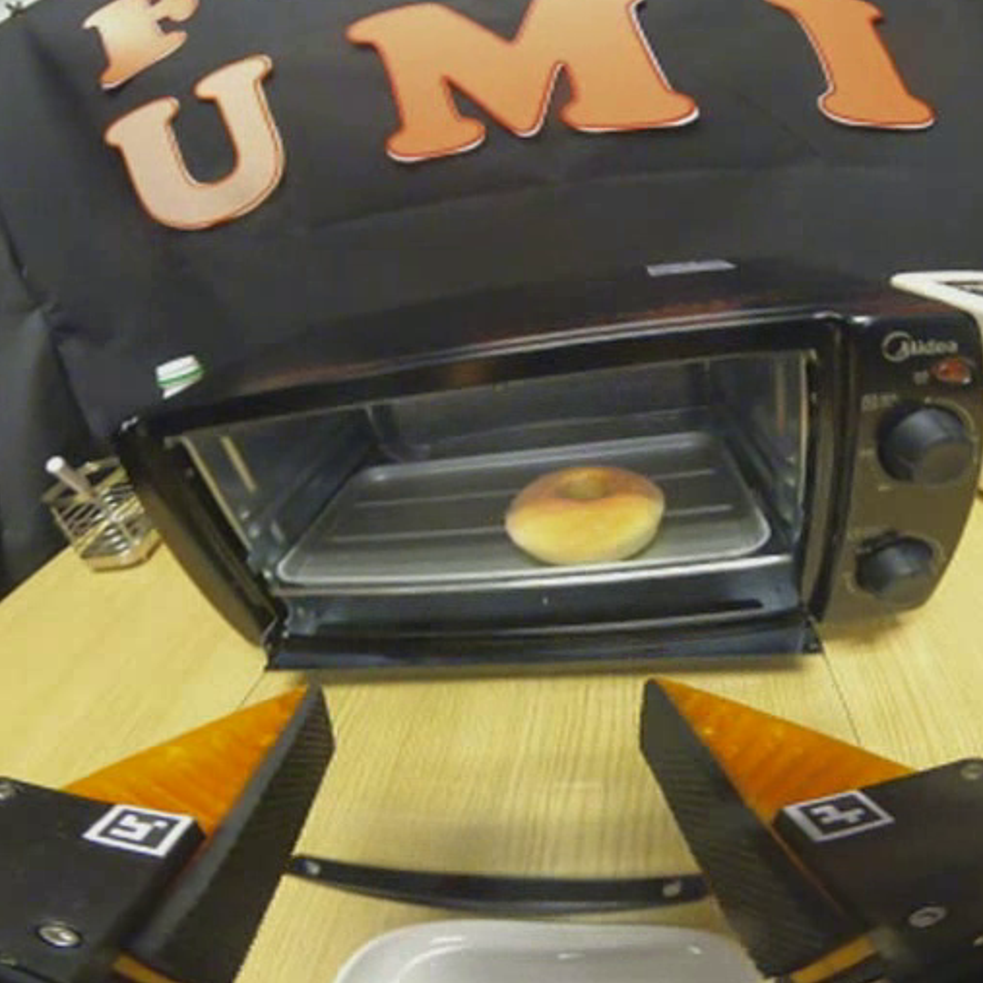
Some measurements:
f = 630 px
Operator: Is the bagel near 586,512 more than 1 inch wide from edge to edge?
Options: No | Yes
Robot: Yes
Operator: Keeping the toaster oven near 801,429 where it is, which way must the bagel near 586,512 be moved to reach it, right or left?
Options: left | right
Robot: right
